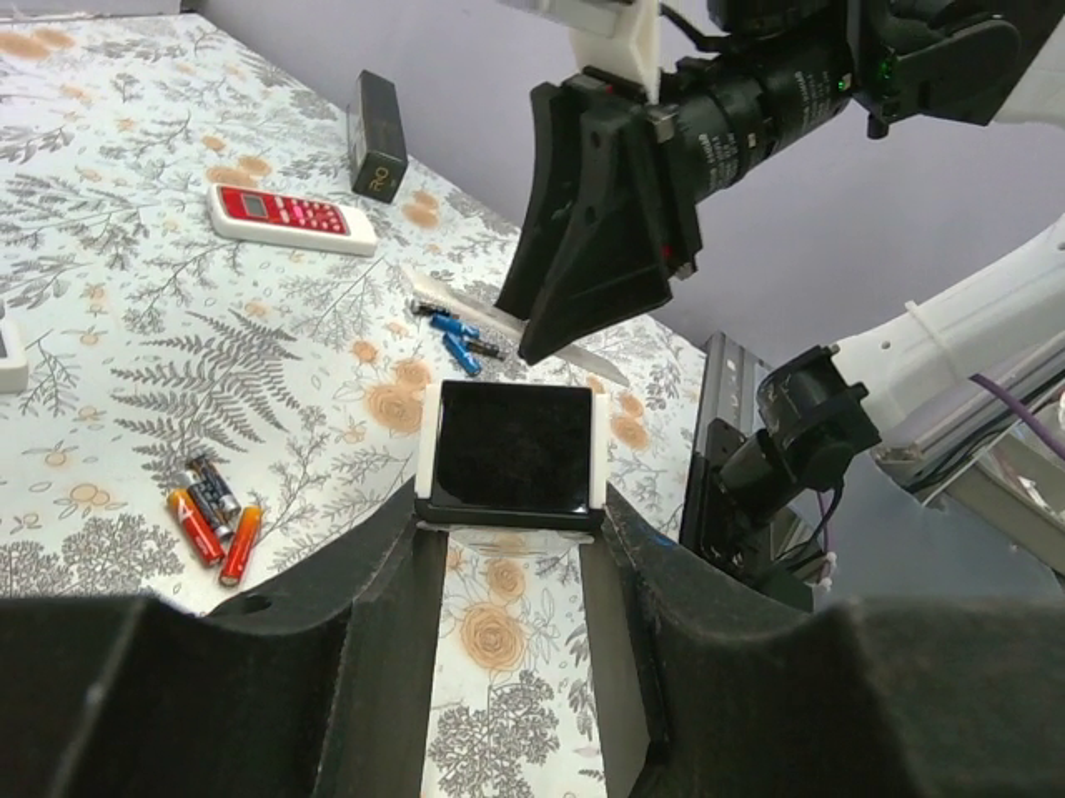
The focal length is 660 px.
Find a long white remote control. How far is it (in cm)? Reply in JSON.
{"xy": [245, 215], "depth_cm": 49.8}
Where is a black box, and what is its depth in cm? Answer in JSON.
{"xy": [375, 142], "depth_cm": 62.0}
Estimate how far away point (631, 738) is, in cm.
7.5
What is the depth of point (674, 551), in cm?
9.5
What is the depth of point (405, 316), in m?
0.535
